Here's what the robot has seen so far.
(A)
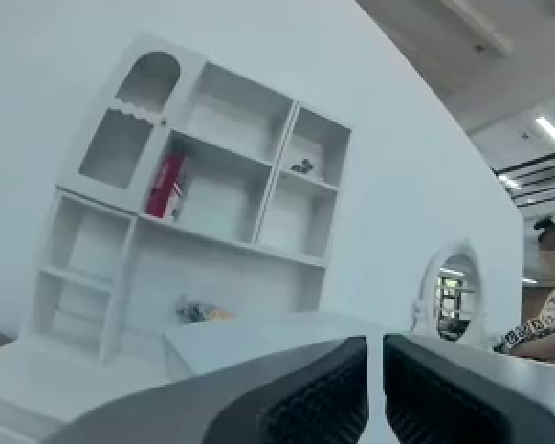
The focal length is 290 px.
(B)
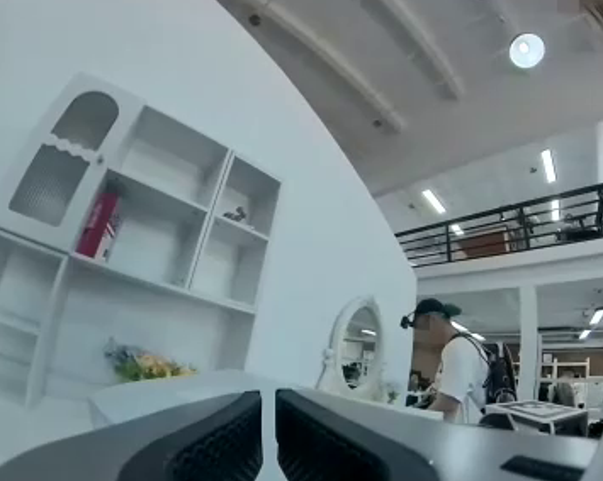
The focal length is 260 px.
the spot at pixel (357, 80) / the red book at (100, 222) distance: 5.51 m
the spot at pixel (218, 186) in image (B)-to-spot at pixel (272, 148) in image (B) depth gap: 0.61 m
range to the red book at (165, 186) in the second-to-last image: 1.14 m
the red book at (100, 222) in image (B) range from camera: 0.76 m
